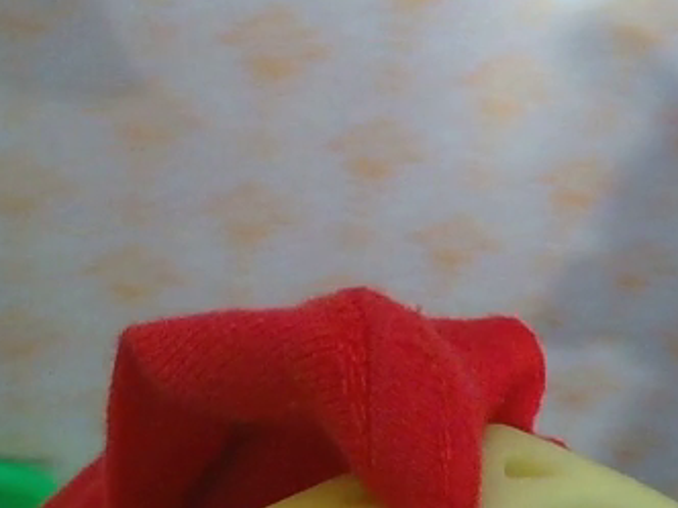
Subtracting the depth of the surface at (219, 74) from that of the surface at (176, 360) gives -15.8 inches.
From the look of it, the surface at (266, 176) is 20.6 inches from the camera.
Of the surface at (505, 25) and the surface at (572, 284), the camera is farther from the surface at (572, 284).
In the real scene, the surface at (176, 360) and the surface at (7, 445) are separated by 25.1 inches, point to point.
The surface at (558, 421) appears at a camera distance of 26.4 inches.
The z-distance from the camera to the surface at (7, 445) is 25.9 inches.
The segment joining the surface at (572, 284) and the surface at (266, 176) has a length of 9.4 inches.
